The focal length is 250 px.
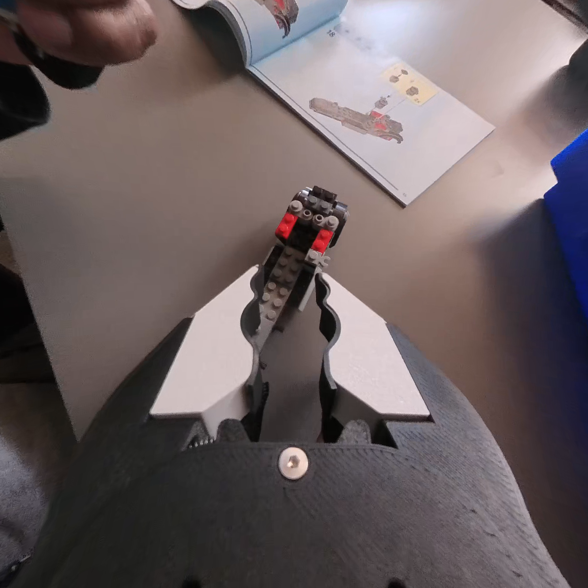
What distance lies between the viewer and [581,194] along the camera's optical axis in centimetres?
15.8

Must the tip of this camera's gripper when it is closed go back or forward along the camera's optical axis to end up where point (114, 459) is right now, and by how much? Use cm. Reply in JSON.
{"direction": "back", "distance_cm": 9.9}

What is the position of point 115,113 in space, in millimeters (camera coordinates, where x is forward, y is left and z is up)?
(206, 149, 150)

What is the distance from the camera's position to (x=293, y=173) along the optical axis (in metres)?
0.20

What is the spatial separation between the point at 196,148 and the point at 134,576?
235 mm

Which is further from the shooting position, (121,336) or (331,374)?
(121,336)

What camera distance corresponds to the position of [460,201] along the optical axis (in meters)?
0.20

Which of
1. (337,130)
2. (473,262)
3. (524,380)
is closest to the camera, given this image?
(524,380)

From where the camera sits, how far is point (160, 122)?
20.6 centimetres

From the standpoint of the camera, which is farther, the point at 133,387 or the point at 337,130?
the point at 337,130

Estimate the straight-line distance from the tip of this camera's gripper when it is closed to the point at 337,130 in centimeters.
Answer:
14.3

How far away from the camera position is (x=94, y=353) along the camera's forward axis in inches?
5.93

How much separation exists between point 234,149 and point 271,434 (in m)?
0.21

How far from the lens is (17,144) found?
0.19 m

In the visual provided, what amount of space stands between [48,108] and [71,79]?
1.87 inches

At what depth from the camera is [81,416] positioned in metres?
0.14

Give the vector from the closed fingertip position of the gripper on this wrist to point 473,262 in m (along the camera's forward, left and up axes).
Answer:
(0.028, -0.133, 0.009)

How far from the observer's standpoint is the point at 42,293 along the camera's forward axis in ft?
0.53

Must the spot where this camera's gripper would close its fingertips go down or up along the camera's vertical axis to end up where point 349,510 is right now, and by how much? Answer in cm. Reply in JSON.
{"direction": "down", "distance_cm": 5.4}

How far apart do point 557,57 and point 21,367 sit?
1.786ft

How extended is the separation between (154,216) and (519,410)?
274 mm

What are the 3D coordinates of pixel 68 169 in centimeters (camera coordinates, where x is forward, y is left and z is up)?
(18.8, 17.2, 9.5)

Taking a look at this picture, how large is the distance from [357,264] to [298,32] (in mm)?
236

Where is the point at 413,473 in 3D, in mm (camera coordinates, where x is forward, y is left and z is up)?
(49, -24, -36)

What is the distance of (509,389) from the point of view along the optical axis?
0.510 feet

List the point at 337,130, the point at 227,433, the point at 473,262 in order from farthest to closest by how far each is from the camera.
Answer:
the point at 337,130 > the point at 473,262 > the point at 227,433

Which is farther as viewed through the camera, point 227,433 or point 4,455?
point 4,455
